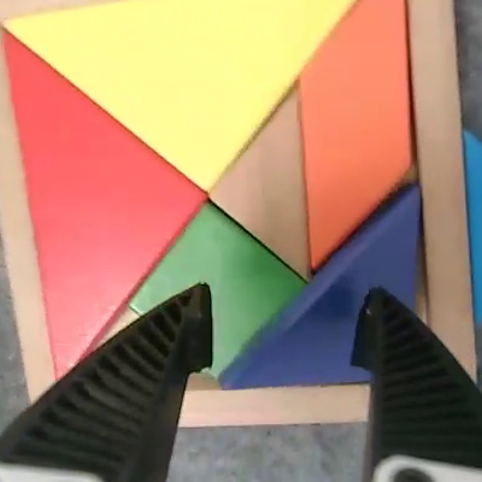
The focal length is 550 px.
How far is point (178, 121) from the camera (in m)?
0.147
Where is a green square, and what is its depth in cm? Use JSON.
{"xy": [225, 271], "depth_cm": 15.2}
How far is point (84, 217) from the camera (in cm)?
15.4
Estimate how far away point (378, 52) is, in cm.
13.5
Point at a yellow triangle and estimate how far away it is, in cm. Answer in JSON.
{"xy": [197, 62], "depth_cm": 14.4}
